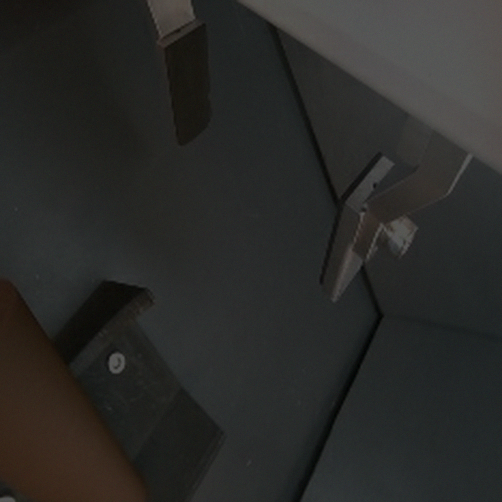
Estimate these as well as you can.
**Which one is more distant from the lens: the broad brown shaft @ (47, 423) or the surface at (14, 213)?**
The surface at (14, 213) is further away.

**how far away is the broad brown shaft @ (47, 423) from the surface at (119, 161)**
About 13.8 cm apart.

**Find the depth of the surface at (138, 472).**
20.2 cm, roughly.

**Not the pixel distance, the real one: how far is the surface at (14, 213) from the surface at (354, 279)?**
Around 31.1 cm, point to point.

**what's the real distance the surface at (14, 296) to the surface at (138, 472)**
roughly 14.3 cm

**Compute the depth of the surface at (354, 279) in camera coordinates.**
Somewhere near 36.8 cm.

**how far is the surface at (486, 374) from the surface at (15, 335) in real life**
42.9 cm

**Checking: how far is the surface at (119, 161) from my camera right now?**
I'd say 21.5 cm.

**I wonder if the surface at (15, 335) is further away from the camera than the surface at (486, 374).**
no

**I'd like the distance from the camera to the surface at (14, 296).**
Close to 9.3 cm.

